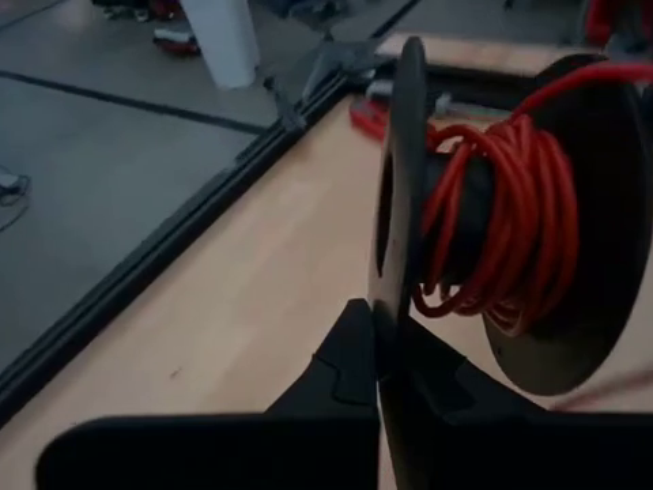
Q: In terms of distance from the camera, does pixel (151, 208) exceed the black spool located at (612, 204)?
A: yep
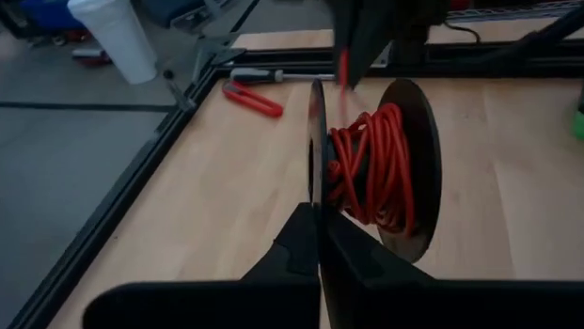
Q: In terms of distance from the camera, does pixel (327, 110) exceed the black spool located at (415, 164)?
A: yep
